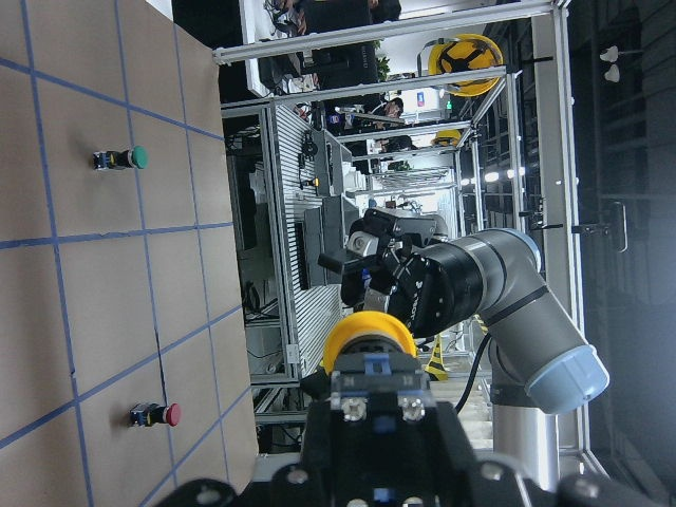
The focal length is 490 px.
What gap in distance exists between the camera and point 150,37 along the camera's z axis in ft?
3.36

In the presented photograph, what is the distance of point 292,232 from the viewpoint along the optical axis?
6.303ft

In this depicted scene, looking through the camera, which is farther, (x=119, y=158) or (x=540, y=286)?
(x=119, y=158)

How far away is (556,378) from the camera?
0.44 m

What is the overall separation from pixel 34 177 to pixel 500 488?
2.484 feet

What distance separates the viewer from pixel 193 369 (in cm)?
110.9

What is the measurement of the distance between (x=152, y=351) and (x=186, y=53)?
2.368 ft

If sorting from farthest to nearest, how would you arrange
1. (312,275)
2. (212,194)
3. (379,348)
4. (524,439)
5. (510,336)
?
(312,275)
(212,194)
(524,439)
(510,336)
(379,348)

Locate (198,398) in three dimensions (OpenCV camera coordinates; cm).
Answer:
(-33.2, 33.5, 112.1)

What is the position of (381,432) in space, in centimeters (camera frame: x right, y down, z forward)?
(1.0, 4.8, 13.1)

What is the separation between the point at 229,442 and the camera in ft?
4.17

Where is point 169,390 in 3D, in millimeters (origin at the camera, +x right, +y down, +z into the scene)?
(-354, 281, 997)

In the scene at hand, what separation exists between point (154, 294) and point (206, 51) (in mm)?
714

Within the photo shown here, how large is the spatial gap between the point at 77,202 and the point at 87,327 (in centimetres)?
19.9

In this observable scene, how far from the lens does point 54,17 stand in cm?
74.3

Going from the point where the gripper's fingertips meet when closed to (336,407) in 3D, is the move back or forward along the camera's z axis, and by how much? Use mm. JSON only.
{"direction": "back", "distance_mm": 24}

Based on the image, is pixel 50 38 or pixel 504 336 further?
pixel 50 38

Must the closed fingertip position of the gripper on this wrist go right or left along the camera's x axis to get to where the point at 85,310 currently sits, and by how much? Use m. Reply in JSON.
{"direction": "left", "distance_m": 0.416}

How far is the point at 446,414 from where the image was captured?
14.7 cm

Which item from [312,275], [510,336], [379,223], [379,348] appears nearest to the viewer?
[379,348]

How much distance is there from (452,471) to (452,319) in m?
0.24

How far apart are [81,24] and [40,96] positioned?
7.23 inches

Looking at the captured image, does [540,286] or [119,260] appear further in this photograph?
[119,260]

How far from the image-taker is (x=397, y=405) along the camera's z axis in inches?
5.35

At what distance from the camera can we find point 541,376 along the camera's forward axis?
17.46 inches

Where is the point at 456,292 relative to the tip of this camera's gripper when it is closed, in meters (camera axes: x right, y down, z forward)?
(0.071, -0.030, 0.195)

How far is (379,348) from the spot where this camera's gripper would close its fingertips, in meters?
0.03
